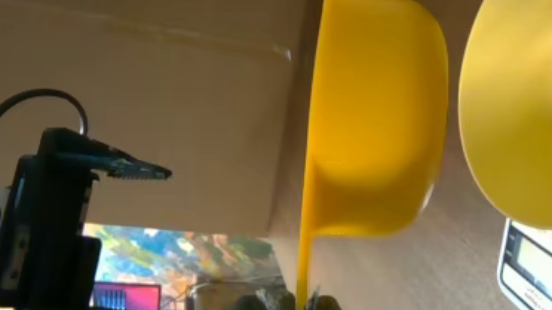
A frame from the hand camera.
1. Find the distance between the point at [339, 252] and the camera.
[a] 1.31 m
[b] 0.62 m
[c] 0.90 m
[b] 0.62 m
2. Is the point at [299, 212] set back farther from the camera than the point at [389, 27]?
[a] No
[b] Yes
[b] Yes
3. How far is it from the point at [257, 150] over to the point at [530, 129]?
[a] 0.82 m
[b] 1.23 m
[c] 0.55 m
[a] 0.82 m
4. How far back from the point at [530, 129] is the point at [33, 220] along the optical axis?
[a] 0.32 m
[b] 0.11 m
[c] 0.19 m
[b] 0.11 m
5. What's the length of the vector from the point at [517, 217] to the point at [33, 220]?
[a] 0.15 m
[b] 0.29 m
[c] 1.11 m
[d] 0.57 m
[b] 0.29 m
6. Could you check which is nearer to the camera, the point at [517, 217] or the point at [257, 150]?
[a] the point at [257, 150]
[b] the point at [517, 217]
[b] the point at [517, 217]
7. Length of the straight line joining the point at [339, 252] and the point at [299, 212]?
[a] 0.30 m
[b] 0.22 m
[b] 0.22 m
